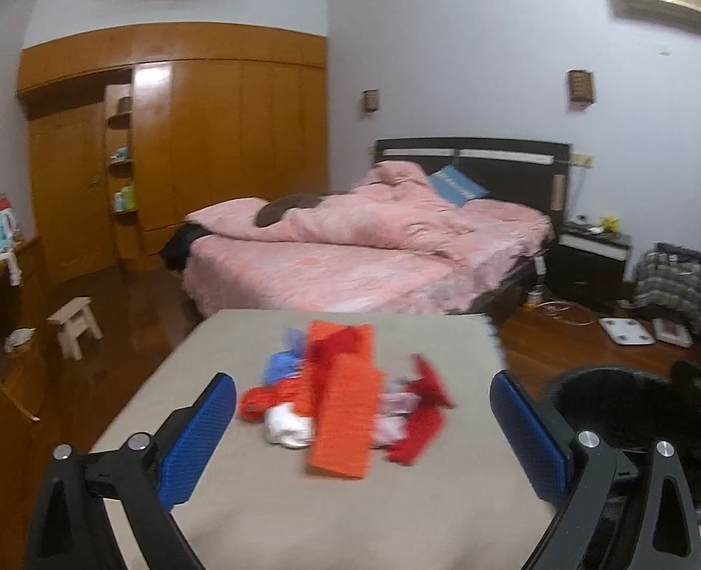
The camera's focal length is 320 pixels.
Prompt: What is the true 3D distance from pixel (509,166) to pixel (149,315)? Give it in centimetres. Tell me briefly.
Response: About 280 centimetres apart.

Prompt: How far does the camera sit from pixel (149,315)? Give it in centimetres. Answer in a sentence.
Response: I'd say 183 centimetres.

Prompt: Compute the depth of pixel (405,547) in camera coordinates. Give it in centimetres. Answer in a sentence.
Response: The depth is 21 centimetres.

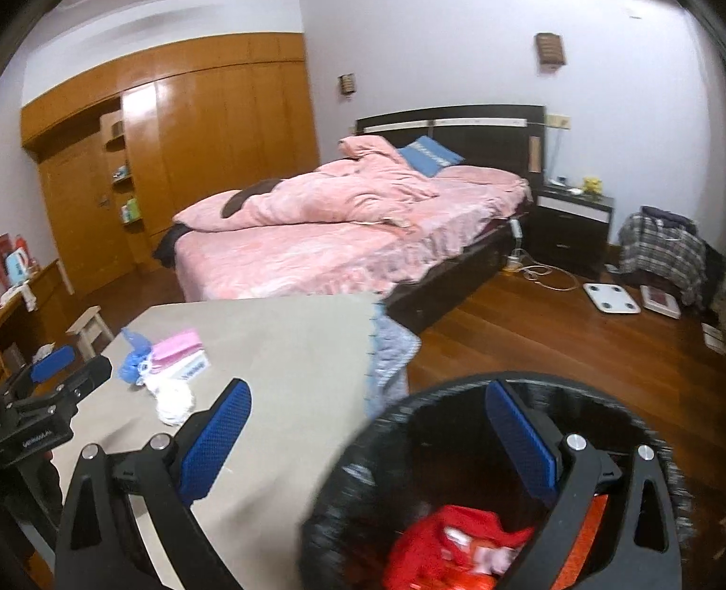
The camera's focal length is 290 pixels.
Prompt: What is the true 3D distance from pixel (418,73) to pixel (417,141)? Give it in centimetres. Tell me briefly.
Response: About 71 centimetres apart.

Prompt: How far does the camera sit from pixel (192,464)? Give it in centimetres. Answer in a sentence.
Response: I'd say 6 centimetres.

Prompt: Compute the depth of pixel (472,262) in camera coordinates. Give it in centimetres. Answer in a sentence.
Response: The depth is 126 centimetres.

